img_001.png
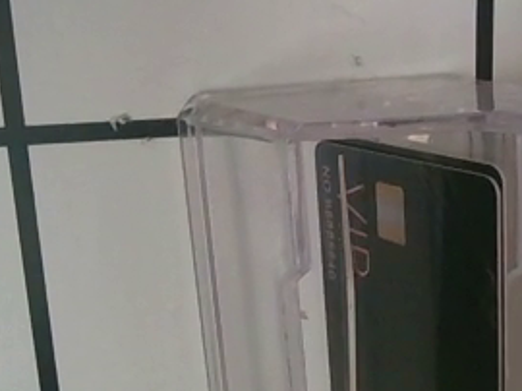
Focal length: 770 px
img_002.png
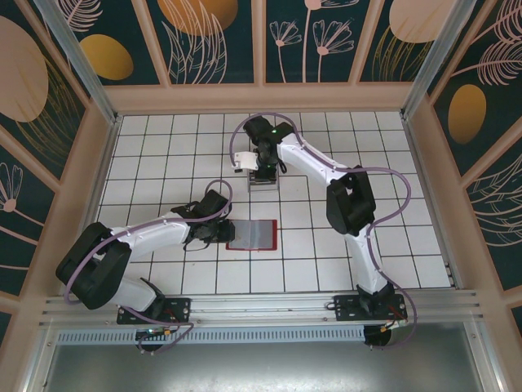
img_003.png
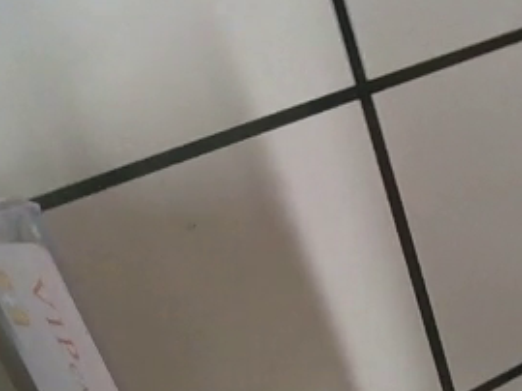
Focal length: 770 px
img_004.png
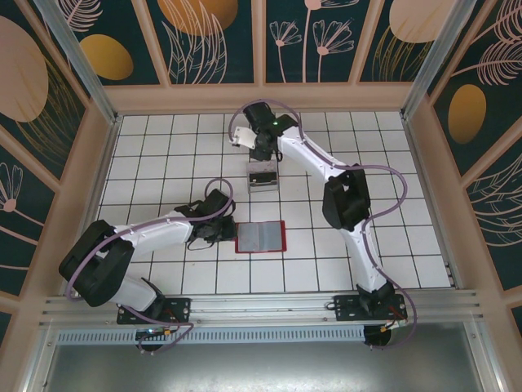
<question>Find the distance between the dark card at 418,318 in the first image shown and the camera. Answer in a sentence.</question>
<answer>From the lens, the dark card at 418,318 in the first image shown is about 13.6 centimeters away.</answer>
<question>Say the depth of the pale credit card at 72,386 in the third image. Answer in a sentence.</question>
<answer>The camera sees the pale credit card at 72,386 in the third image at a depth of 14.0 centimeters.</answer>
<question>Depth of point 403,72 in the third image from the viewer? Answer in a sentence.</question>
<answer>In camera coordinates, point 403,72 in the third image has a depth of 21.1 centimeters.</answer>
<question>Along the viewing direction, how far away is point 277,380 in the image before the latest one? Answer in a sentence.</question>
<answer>The picture puts point 277,380 in the image before the latest one at a depth of 20.9 centimeters.</answer>
